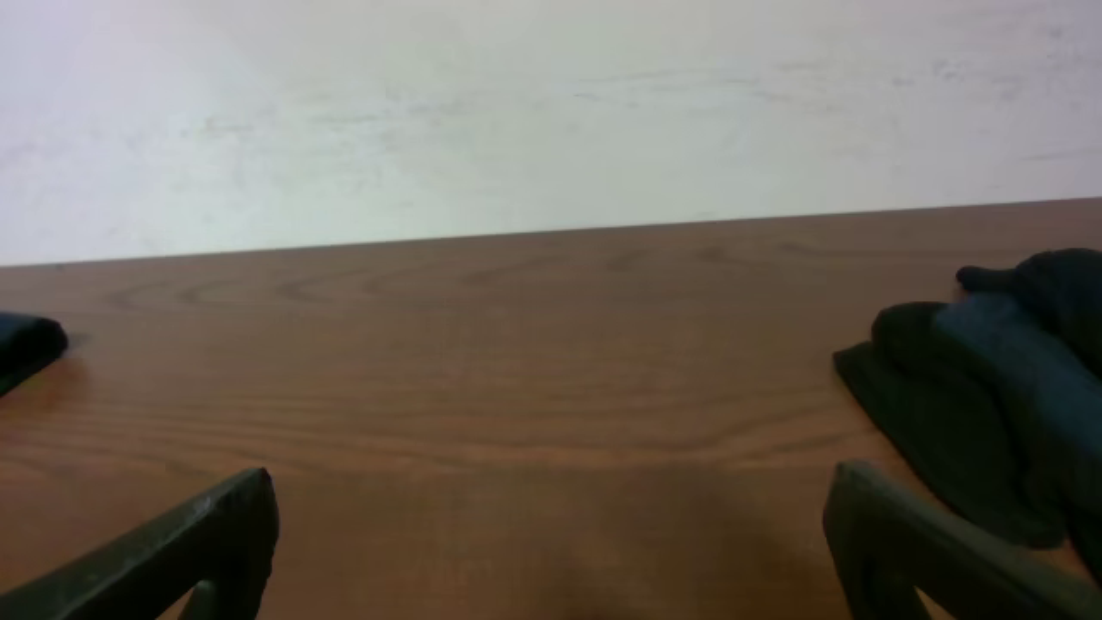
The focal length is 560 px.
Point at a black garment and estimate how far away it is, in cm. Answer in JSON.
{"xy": [923, 384], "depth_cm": 33.3}
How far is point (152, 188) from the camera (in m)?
0.61
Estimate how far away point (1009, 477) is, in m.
0.27
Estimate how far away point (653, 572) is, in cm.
25.9
